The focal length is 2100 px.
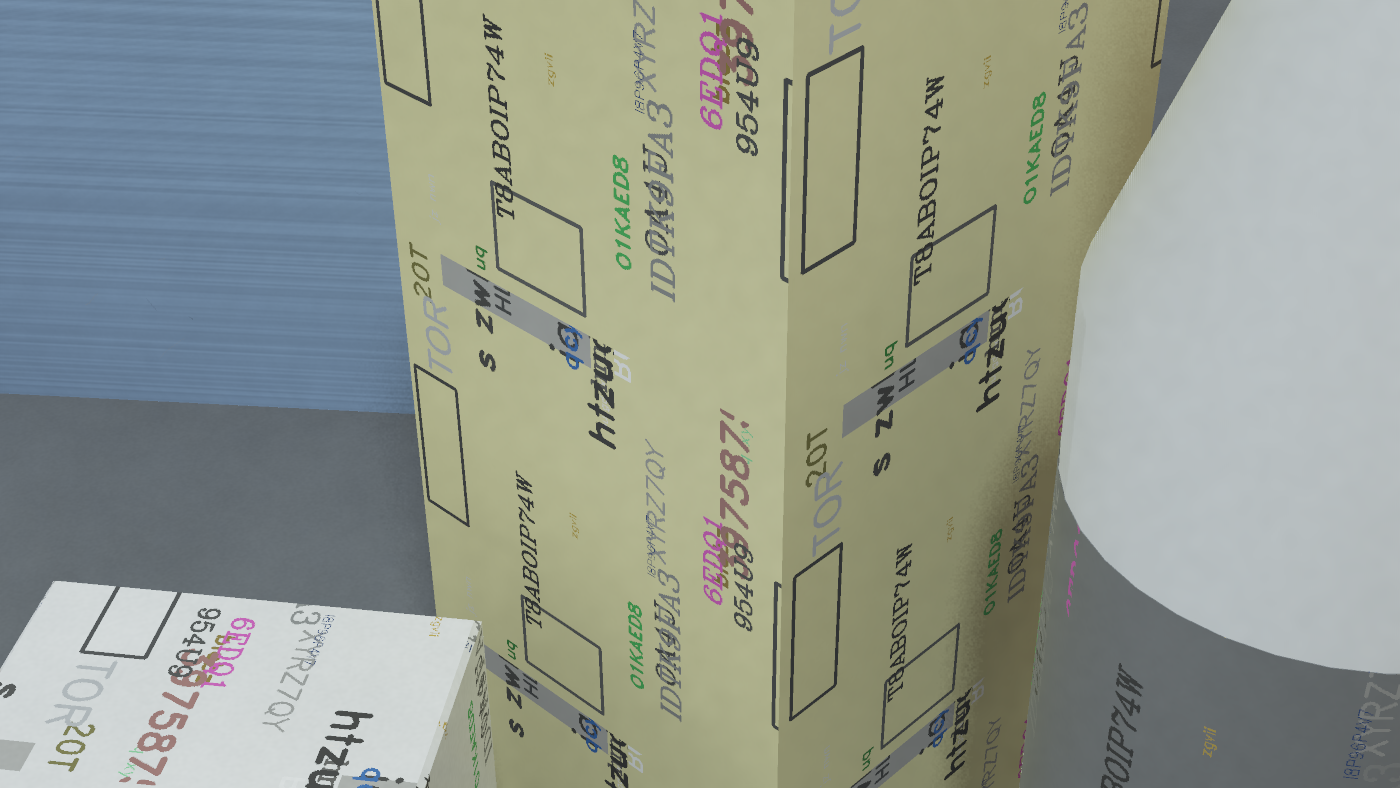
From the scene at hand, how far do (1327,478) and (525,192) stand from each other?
103 millimetres

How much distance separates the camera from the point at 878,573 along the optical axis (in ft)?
0.873

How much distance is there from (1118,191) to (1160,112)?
0.916 ft

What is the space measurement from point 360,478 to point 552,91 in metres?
0.192

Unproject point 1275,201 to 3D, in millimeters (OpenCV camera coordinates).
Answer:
(52, -17, 190)

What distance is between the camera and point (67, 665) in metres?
0.266

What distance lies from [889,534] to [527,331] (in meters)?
0.052

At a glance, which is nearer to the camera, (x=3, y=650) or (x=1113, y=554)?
(x=1113, y=554)

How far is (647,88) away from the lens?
22.7 cm

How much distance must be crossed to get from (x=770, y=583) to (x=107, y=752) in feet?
0.271

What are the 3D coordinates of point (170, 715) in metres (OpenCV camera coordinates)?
(-0.065, 0.040, 0.259)

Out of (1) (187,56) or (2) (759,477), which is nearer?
(2) (759,477)

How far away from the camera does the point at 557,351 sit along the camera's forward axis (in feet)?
0.858

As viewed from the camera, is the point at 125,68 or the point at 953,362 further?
the point at 125,68

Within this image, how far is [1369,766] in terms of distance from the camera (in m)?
0.211

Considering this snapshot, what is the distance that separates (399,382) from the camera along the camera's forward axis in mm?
430

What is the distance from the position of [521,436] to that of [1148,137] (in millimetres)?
91

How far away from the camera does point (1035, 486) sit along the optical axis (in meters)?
0.289

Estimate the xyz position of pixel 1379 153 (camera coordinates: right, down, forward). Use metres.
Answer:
(0.060, -0.021, 0.184)

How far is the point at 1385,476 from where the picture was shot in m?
0.191

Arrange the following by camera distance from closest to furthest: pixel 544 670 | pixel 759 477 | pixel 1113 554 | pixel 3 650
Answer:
pixel 1113 554 < pixel 759 477 < pixel 544 670 < pixel 3 650

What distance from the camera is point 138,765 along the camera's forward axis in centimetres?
25.2

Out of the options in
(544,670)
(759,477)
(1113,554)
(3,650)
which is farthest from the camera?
(3,650)
